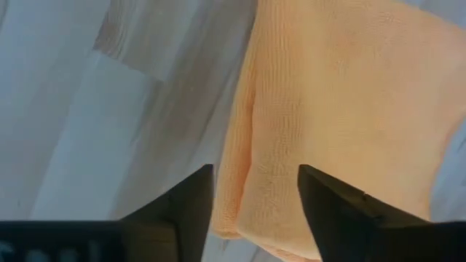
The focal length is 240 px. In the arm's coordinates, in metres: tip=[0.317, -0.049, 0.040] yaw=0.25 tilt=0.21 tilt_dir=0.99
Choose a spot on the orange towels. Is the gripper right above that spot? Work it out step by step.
Orange towels: pixel (349, 102)
Going straight down, the gripper lands at: (242, 151)
Error right in the image ≈ 0.075 m
Error up in the image ≈ 0.028 m
Image right, in the arm's axes = (cos(yaw), sin(yaw)) = (cos(0.25), sin(0.25)) = (0.969, 0.247)
Image up, in the arm's axes = (-sin(yaw), cos(yaw)) = (-0.247, 0.969)
Move = error right × image right + error up × image up = 0.075 × (0.969, 0.247) + 0.028 × (-0.247, 0.969) = (0.066, 0.046) m
Target = tip + move = (0.317, -0.049) + (0.066, 0.046) = (0.383, -0.003) m
Distance to move = √(0.066² + 0.046²) = 0.080 m
Lined up (within 0.02 m)? 0.080 ≥ 0.02, so no
